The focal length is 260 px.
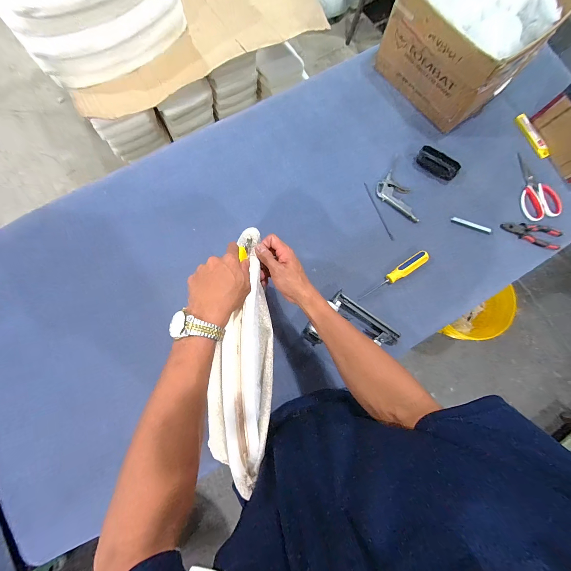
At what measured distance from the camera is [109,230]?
0.64 metres

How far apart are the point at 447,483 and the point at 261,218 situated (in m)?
0.59

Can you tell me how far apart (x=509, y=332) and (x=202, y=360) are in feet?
5.35

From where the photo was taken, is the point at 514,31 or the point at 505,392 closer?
the point at 514,31

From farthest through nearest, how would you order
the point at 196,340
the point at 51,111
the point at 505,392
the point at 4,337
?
the point at 51,111 → the point at 505,392 → the point at 4,337 → the point at 196,340

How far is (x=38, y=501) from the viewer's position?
0.58 metres

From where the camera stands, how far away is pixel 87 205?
2.150ft

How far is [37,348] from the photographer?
0.61 m

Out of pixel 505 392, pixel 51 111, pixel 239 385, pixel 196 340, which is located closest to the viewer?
pixel 196 340

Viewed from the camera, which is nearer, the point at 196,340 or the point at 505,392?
the point at 196,340

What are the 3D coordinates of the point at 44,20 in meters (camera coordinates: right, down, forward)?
(-0.605, -0.665, 0.650)

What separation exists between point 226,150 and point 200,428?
0.66 m

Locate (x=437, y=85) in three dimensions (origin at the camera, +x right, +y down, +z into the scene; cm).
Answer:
(37.6, -49.2, 63.8)

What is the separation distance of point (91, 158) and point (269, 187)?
1.41 meters

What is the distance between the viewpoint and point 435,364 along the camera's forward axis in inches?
54.84

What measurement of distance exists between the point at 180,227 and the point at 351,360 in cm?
51.6

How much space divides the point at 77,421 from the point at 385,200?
93.7 centimetres

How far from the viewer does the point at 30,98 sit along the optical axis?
4.925 ft

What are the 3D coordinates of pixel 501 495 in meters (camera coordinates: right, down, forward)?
(0.187, 0.182, 0.224)

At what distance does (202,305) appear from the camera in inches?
12.66

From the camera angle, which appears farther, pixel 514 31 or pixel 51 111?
pixel 51 111

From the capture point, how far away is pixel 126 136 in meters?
1.03

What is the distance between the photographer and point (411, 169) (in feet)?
2.28
